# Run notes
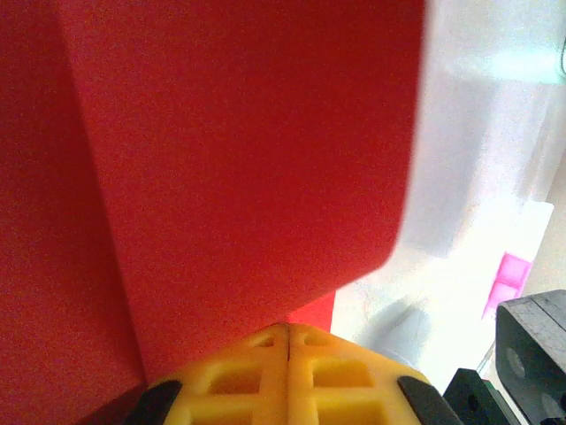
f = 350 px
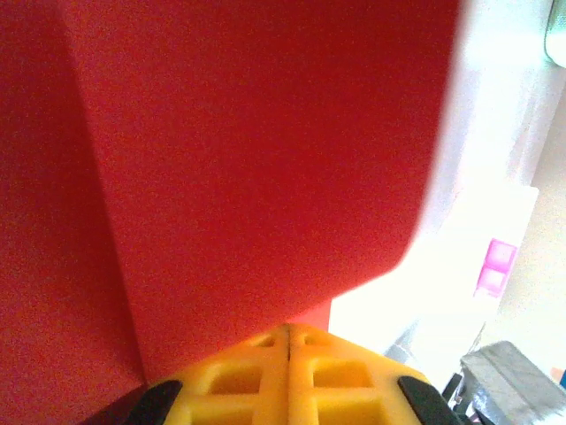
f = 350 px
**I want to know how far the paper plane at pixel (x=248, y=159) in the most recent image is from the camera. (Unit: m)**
0.067 metres.

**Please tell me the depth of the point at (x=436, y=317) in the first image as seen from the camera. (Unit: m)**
0.218 metres.

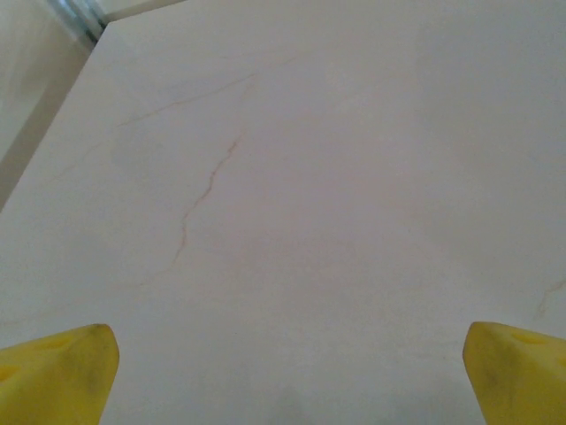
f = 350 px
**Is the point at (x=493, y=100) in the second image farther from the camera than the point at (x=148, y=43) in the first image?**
Yes.

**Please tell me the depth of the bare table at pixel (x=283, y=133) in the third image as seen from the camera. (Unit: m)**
0.237 metres.

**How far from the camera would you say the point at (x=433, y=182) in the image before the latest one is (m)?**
0.160 metres.

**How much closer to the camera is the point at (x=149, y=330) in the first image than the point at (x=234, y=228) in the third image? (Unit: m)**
0.147 metres.

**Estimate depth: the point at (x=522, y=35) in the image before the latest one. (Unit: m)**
0.210 metres.

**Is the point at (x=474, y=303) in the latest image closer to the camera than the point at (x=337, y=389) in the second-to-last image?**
No.

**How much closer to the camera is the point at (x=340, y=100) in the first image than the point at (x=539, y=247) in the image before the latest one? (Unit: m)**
0.487 metres.

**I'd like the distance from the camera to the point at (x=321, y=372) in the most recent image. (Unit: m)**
0.154 metres.

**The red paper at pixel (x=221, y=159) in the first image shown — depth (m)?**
0.061 metres.

